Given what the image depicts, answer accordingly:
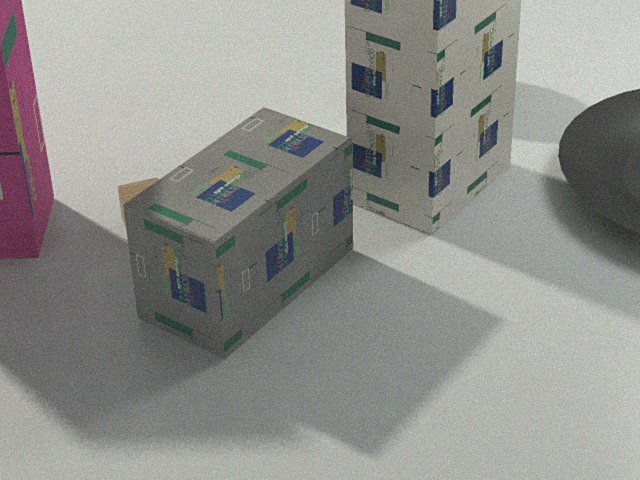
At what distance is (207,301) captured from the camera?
2.354ft

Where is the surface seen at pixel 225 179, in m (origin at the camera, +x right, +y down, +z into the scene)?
(-0.050, -0.032, 0.735)

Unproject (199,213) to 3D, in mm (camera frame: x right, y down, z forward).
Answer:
(-62, -14, 710)

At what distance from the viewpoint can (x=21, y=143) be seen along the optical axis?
774 millimetres

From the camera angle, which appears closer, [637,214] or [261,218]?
[261,218]

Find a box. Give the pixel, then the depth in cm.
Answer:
(241, 229), 70.5 cm

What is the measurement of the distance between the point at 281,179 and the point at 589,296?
0.187 meters

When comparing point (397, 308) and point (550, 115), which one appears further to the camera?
point (550, 115)

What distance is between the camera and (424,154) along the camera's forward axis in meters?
0.793

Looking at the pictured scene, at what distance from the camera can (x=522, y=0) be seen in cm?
107.2

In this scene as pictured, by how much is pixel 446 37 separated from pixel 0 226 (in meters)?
0.278

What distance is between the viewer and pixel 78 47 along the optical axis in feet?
3.368

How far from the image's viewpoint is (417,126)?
786 millimetres

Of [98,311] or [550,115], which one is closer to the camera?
[98,311]

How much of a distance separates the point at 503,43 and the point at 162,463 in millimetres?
323

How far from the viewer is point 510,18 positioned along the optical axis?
2.655ft

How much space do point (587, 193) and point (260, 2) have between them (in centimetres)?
36.5

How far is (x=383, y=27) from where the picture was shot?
76.5cm
